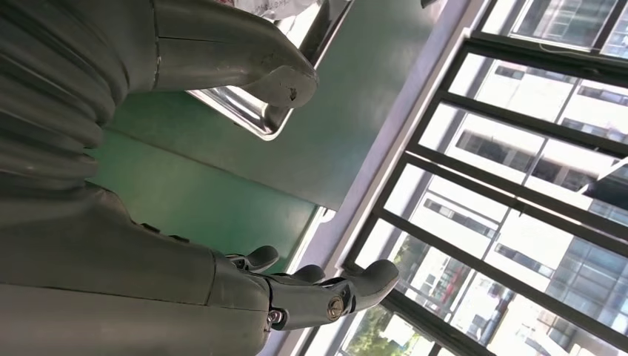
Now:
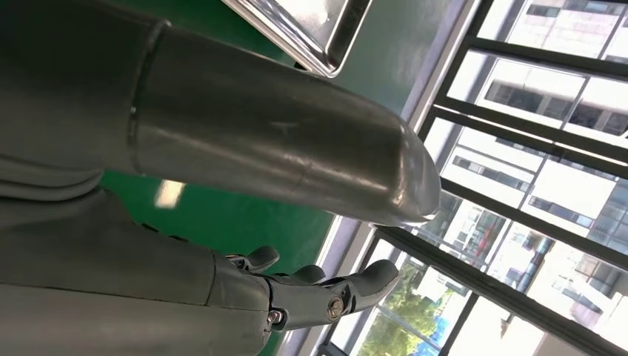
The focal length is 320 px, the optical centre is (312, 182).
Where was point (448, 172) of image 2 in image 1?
[418, 215]
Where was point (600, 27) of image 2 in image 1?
[557, 93]
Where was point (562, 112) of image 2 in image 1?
[526, 165]
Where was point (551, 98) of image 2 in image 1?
[516, 151]
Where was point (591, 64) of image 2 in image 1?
[549, 127]
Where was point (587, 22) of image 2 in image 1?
[547, 87]
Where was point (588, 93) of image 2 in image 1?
[548, 151]
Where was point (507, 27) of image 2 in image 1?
[476, 86]
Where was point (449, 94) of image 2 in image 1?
[420, 142]
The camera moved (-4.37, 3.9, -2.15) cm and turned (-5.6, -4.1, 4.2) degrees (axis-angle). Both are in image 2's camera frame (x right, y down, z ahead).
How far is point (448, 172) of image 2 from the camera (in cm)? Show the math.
Same point in image 1: (418, 215)
Lens distortion: small
Without the rotation = (418, 215) rotated by (5.6, 4.1, -4.2) degrees = (445, 175)
Parallax in x = 445 − 448 = -3 px, too small to triangulate
Depth ≈ 247.4 cm
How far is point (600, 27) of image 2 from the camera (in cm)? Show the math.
Same point in image 1: (557, 93)
Lens distortion: small
Without the rotation = (557, 93) rotated by (5.6, 4.1, -4.2) degrees = (596, 31)
Parallax in x = 596 − 600 = -4 px, too small to triangulate
Depth ≈ 208.8 cm
